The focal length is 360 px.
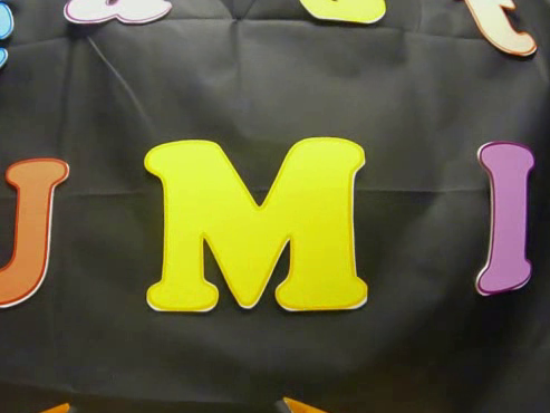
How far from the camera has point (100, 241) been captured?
0.452 m

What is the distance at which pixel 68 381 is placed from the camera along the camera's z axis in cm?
39.3

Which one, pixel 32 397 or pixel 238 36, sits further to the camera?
pixel 238 36

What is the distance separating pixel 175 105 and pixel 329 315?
1.394 feet

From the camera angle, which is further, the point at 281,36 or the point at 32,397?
the point at 281,36

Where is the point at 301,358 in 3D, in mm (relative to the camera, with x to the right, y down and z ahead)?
(48, 245, 468)

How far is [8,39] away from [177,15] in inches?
13.58

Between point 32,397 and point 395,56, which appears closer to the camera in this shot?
point 32,397

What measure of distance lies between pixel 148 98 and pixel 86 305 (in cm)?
37.1

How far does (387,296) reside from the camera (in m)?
0.507

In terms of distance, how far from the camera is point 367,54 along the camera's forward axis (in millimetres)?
591

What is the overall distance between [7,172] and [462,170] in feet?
2.502

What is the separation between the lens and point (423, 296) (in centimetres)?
51.6

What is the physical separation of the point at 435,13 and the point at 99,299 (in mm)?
903

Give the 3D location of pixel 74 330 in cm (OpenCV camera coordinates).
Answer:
(-27.9, 20.1, 41.3)

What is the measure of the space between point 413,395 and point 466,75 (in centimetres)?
66.6

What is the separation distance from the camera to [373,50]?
23.41 inches

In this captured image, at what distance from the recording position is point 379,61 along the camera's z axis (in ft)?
1.941

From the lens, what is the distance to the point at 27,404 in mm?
369

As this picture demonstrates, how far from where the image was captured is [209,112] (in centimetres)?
51.9

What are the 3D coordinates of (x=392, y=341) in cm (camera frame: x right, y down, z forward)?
(19.3, 22.8, 49.7)
